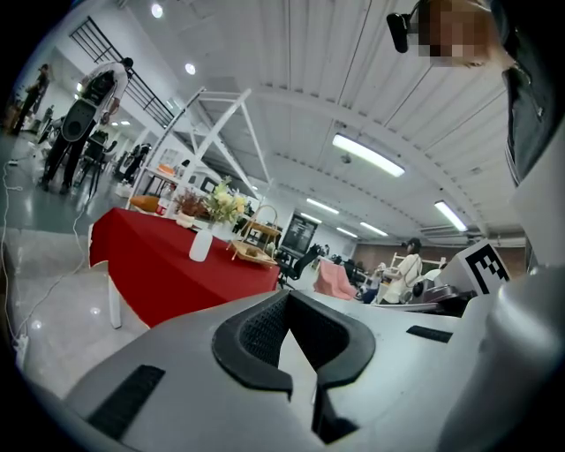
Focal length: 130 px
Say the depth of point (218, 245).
I'd estimate 73.6 centimeters.
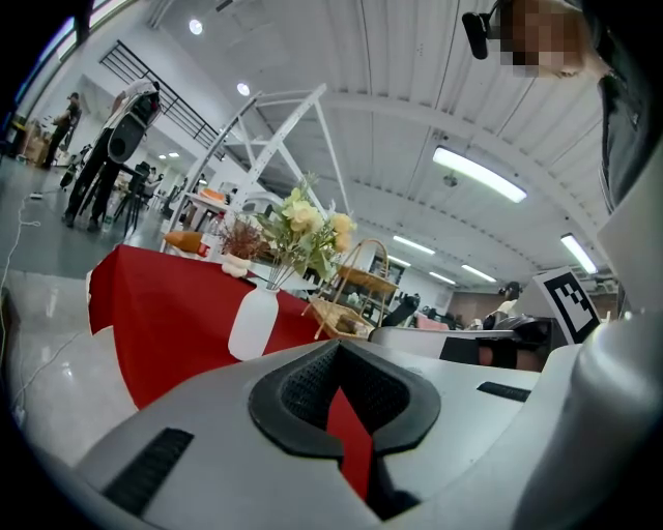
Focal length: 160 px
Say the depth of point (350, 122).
I'd estimate 168.5 centimeters.
